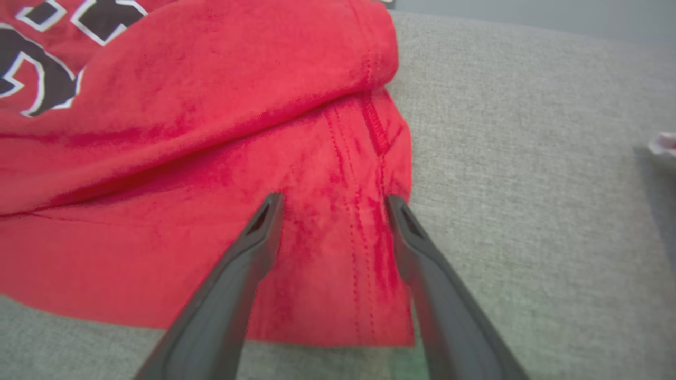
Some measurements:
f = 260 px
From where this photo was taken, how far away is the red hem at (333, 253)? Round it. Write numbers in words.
Ten centimetres
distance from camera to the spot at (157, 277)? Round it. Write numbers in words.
Nine centimetres
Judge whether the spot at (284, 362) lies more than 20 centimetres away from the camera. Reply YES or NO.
NO
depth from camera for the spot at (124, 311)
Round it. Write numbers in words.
Nine centimetres
